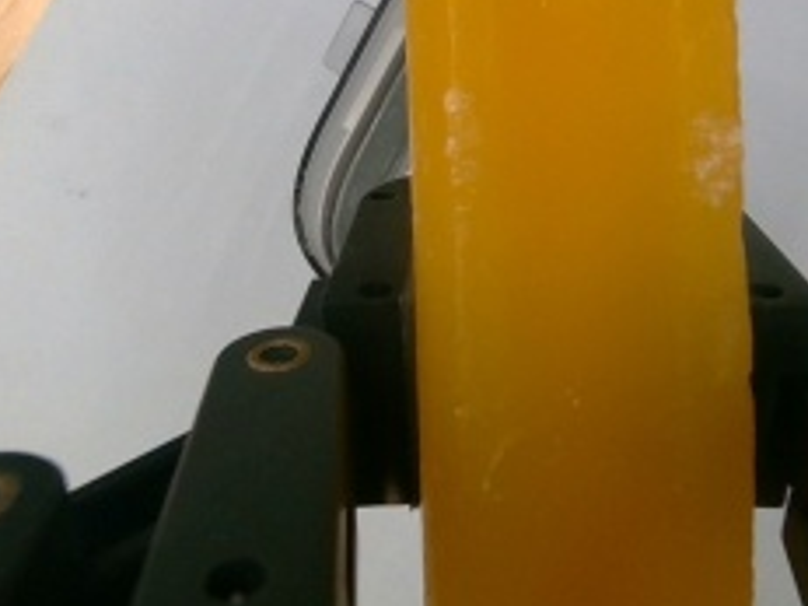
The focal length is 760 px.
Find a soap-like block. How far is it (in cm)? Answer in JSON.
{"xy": [578, 271], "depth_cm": 7.7}
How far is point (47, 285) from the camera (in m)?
0.274
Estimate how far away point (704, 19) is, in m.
0.078
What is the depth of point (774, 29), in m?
0.248
